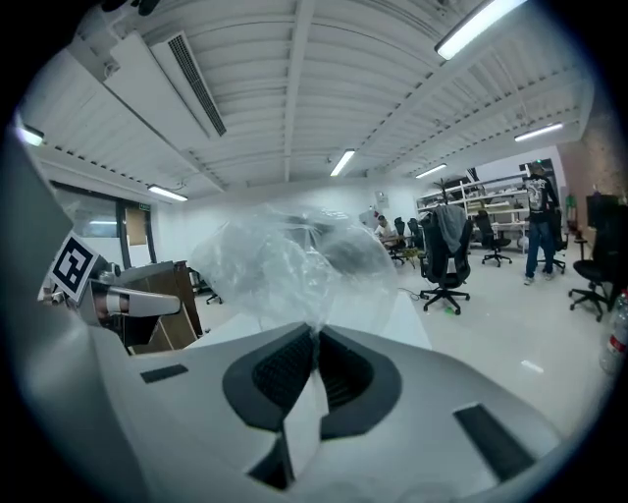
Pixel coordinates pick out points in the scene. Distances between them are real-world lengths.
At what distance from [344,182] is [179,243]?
5.092m

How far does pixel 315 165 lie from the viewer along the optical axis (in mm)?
3400

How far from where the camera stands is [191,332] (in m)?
1.055

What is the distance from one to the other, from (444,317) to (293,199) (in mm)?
3902

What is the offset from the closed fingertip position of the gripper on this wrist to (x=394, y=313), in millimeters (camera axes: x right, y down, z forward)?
(292, 179, 368)

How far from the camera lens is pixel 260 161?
278.6cm

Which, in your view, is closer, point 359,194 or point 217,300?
point 217,300

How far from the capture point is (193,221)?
134.02 inches

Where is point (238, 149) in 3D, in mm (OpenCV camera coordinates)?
(-1399, -1808, 2187)

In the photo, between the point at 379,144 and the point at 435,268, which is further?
the point at 379,144

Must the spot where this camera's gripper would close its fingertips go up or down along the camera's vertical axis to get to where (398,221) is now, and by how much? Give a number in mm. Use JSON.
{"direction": "up", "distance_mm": 736}

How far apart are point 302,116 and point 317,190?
2.227 meters

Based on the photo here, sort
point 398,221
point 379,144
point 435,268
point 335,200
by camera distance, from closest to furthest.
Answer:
point 435,268 < point 379,144 < point 398,221 < point 335,200

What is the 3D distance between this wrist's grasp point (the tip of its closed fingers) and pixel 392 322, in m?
0.455

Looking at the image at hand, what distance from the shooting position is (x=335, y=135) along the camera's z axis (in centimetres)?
226.6

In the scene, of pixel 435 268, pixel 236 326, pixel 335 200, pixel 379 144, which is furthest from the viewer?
pixel 335 200

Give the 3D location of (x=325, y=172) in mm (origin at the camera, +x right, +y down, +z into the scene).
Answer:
(244, -2144, 3804)

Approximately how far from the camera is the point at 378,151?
296.5 cm

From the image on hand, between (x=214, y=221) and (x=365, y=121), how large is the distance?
4.160 meters

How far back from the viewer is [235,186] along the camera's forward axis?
358.8cm

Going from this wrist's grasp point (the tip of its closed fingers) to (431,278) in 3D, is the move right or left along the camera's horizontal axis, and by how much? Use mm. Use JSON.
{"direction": "right", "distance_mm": 1199}

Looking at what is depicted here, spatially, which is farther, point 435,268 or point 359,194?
point 359,194

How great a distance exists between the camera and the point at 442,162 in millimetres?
3143

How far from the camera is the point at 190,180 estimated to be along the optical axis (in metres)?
2.610

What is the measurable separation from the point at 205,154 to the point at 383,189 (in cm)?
456.7

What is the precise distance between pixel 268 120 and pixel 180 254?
13.406 feet

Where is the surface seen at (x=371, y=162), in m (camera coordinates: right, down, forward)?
(1.496, -2.379, 3.546)
